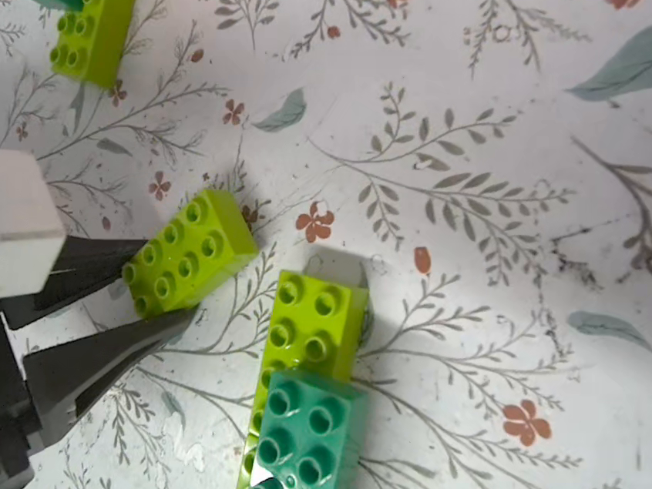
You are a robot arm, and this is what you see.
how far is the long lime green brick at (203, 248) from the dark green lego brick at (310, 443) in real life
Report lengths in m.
approx. 0.087 m
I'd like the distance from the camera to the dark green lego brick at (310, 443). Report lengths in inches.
approx. 6.9 in
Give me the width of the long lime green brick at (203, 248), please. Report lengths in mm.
approx. 33 mm
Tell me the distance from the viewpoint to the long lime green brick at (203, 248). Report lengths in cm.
approx. 21.9 cm
